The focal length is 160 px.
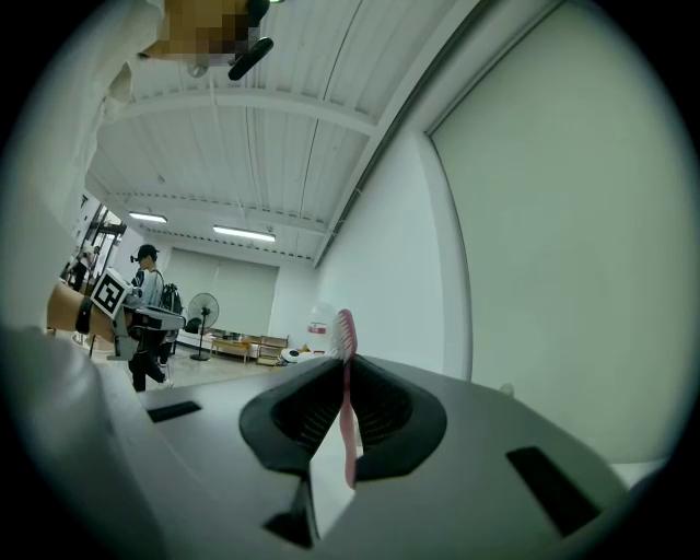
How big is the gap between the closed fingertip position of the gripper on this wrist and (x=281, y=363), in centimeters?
303.7

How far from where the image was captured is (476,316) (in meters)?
0.55

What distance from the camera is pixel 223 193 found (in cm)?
211.2

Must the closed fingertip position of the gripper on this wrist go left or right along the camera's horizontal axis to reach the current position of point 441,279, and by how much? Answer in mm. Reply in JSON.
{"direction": "right", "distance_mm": 366}

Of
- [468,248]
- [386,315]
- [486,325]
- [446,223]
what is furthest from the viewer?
[386,315]

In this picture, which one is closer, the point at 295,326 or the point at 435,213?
the point at 435,213

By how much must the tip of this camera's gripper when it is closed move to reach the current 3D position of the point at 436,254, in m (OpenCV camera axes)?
(0.372, -0.153, 0.535)

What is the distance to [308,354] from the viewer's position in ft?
4.76

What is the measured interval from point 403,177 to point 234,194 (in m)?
2.56

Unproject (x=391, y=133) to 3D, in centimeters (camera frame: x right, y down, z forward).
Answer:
(39.5, -137.7, 125.7)

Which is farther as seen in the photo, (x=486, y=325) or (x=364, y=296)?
(x=364, y=296)

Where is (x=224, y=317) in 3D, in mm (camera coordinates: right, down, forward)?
(-3213, 1017, 3613)

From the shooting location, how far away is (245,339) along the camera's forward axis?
3.54m

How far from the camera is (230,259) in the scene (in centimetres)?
399.0

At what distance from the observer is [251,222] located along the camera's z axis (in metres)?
2.93

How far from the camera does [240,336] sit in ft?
11.84

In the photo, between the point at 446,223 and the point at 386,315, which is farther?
the point at 386,315

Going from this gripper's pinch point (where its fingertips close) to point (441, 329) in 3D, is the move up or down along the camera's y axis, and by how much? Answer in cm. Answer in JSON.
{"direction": "down", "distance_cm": 13.8}

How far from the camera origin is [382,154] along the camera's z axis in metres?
1.43

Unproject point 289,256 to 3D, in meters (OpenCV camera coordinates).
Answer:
(-1.666, -0.603, 4.397)

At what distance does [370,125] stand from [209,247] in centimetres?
500.5

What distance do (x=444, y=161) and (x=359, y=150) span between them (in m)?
1.04

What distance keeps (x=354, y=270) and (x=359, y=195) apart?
3.410 feet

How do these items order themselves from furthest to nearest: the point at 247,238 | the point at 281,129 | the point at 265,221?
the point at 247,238
the point at 265,221
the point at 281,129

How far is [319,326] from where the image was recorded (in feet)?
5.01

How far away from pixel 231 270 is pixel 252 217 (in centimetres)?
226.0

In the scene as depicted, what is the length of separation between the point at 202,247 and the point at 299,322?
354.1cm
